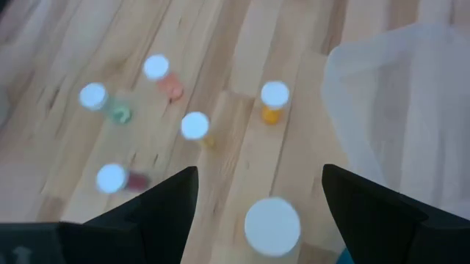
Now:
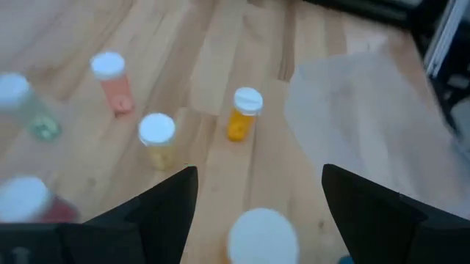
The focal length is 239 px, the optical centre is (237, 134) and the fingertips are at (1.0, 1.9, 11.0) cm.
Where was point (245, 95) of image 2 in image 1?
[272, 92]
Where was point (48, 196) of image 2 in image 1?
[125, 178]
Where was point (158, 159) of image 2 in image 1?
[201, 142]
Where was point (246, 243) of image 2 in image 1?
[256, 226]
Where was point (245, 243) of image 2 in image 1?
[256, 227]
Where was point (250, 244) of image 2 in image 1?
[260, 228]
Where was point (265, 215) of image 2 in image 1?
[274, 205]
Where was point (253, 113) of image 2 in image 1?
[279, 107]
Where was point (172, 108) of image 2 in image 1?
[215, 92]
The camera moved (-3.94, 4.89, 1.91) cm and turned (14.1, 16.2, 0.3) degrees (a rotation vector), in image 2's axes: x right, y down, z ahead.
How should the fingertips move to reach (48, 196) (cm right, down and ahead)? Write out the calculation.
Match in image 1: (125, 178)
Lens distortion: small
Without the rotation = (125, 178) rotated by (-14.1, -16.2, -0.3) degrees = (10, 262)
Disparity in y = 262 - 196 = 66 px
Pixels from centre = 262 - 134 = 128 px
Depth = (focal length * move down - pixels from centre * move ahead) / disparity = (239 * 4.89 - 128 * 1.91) / 66 = (1168.71 - 244.48) / 66 = 924.23 / 66 = 14.0 cm
Right of the camera = (x - centre x) * depth / focal length = (48 - 237) * 14.0 / 239 = -11.1 cm
Down from the camera = (y - centre y) * depth / focal length = (196 - 134) * 14.0 / 239 = 3.6 cm
From the fingertips = (right, down, depth) - fingertips = (-11.1, 3.6, 14.0) - (1.0, 1.9, 11.0) = (-12.1, 1.7, 3.0) cm
Between the fingers? no
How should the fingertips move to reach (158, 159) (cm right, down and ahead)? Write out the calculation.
Match in image 1: (201, 142)
Lens distortion: small
Without the rotation = (201, 142) rotated by (-14.1, -16.2, -0.3) degrees = (123, 207)
Disparity in y = 207 - 159 = 48 px
Pixels from centre = 207 - 134 = 73 px
Depth = (focal length * move down - pixels from centre * move ahead) / disparity = (239 * 4.89 - 73 * 1.91) / 48 = (1168.71 - 139.43) / 48 = 1029.28 / 48 = 21.4 cm
Right of the camera = (x - centre x) * depth / focal length = (158 - 237) * 21.4 / 239 = -7.1 cm
Down from the camera = (y - centre y) * depth / focal length = (159 - 134) * 21.4 / 239 = 2.2 cm
From the fingertips = (right, down, depth) - fingertips = (-7.1, 2.2, 21.4) - (1.0, 1.9, 11.0) = (-8.1, 0.3, 10.4) cm
Between the fingers? no
